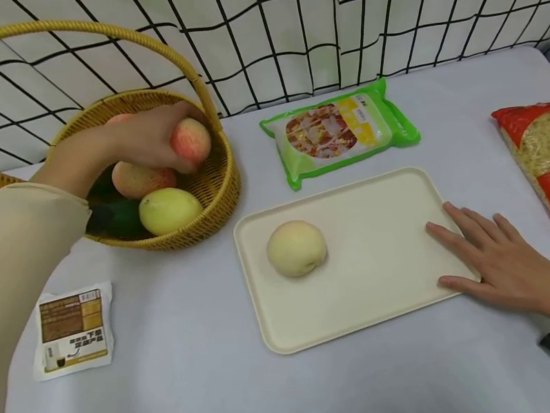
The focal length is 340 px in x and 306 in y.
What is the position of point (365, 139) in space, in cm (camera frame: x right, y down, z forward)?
(13.7, -11.4, 49.9)

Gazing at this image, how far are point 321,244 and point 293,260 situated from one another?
4.4cm

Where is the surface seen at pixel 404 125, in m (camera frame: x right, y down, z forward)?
(0.201, -0.141, 0.502)

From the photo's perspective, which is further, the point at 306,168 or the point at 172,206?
the point at 306,168

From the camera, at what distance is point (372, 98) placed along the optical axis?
0.53 meters

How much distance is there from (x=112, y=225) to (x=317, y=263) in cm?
28.4

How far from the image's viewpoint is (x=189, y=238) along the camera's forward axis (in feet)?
1.56

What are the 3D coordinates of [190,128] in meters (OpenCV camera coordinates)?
(-0.106, -0.112, 0.469)

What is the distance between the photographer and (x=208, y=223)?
0.47 metres

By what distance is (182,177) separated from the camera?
53.8 cm

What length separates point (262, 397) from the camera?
406 millimetres

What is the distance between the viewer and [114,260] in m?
0.51

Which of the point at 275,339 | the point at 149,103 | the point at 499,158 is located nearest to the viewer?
the point at 275,339

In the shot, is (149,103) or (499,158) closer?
(499,158)

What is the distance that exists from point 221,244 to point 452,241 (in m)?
0.32

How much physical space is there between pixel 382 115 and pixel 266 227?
26.1 cm

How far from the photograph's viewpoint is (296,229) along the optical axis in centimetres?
42.7

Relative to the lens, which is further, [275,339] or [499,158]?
[499,158]

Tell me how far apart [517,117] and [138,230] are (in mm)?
595

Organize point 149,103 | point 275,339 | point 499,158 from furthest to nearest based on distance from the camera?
1. point 149,103
2. point 499,158
3. point 275,339

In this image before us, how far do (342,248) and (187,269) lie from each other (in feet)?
0.71

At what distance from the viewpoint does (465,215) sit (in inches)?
16.64

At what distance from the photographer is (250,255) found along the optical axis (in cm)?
47.5
